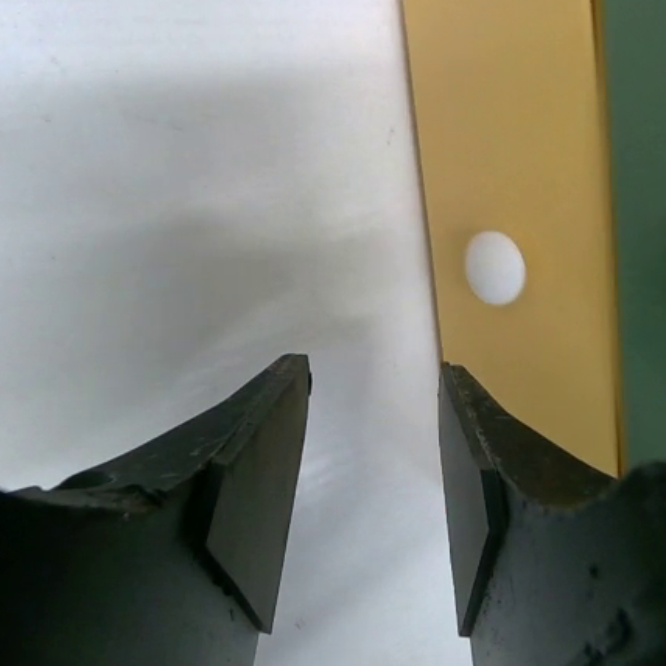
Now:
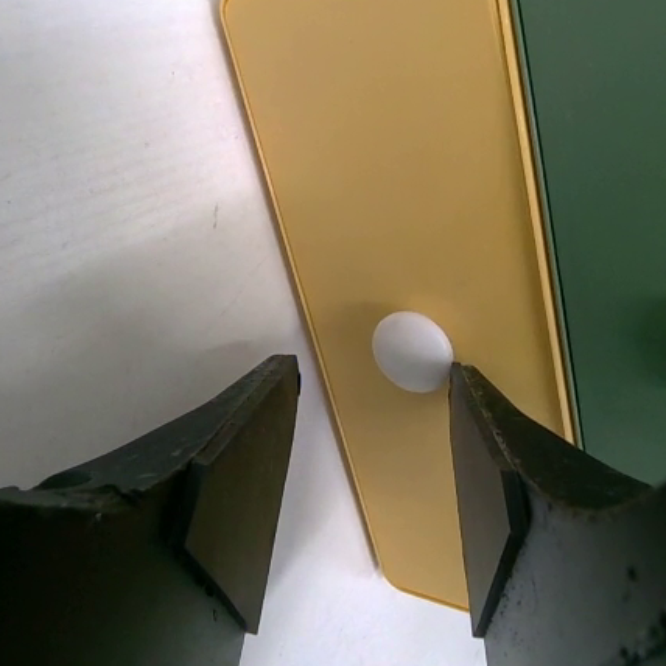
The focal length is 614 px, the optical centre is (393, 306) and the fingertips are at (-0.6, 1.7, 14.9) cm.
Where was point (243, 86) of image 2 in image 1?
[409, 43]
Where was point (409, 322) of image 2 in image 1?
[494, 242]
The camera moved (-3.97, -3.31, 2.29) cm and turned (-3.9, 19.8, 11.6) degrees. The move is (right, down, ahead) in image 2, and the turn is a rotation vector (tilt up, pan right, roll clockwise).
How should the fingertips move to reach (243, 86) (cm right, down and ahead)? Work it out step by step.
Same point in image 1: (409, 43)
Lens distortion: small
With the camera's turn undone = (409, 43) rotated by (3.9, -19.8, -11.6) degrees = (123, -4)
Shift in x = 123 - 243 = -120 px
Pixels from centre = 123 - 393 = -270 px
Depth = (focal length × move right - pixels from centre × move ahead) / shift = (614 × (-3.97) - (-270) × 2.29) / (-120) = (-2437.58 - (-618.3)) / (-120) = -1819.28 / (-120) = 15.2 cm
Right of the camera = (x - centre x) × depth / focal length = (243 - 393) × 15.2 / 614 = -3.7 cm
Down from the camera = (y - centre y) × depth / focal length = (86 - 306) × 15.2 / 614 = -5.4 cm
Offset = (right, down, depth) - fingertips = (-3.7, -5.4, 15.2) - (-0.6, 1.7, 14.9) = (-3.1, -7.1, 0.3) cm
Between the fingers? no
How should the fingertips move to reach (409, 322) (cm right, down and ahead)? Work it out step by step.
Same point in image 1: (494, 242)
Lens distortion: small
With the camera's turn undone = (494, 242) rotated by (3.9, -19.8, -11.6) degrees = (261, 201)
Shift in x = 261 - 409 = -148 px
Pixels from centre = 261 - 393 = -132 px
Depth = (focal length × move right - pixels from centre × move ahead) / shift = (614 × (-3.97) - (-132) × 2.29) / (-148) = (-2437.58 - (-302.28)) / (-148) = -2135.3 / (-148) = 14.4 cm
Right of the camera = (x - centre x) × depth / focal length = (409 - 393) × 14.4 / 614 = 0.4 cm
Down from the camera = (y - centre y) × depth / focal length = (322 - 306) × 14.4 / 614 = 0.4 cm
Offset = (right, down, depth) - fingertips = (0.4, 0.4, 14.4) - (-0.6, 1.7, 14.9) = (1.0, -1.3, -0.5) cm
Between the fingers? maybe
